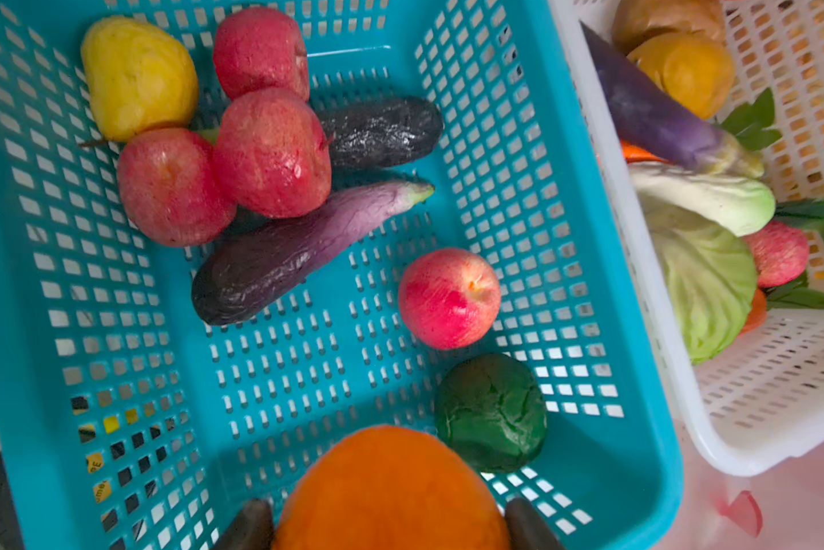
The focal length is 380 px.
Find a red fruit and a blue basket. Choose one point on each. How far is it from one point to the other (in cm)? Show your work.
Red fruit: at (177, 204), depth ≈ 19.2 cm
Blue basket: at (158, 419), depth ≈ 19.1 cm
Difference across the image ≈ 10.1 cm
Depth difference = 19.2 − 19.1 = 0.1 cm
Total distance = √(difference across the image² + depth difference²) = √(10.1² + 0.1²) = 10.1 cm
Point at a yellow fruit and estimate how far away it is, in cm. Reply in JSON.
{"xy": [139, 68], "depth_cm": 19.2}
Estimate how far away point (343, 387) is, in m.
0.252
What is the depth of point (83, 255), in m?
0.169
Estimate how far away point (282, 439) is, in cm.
24.0
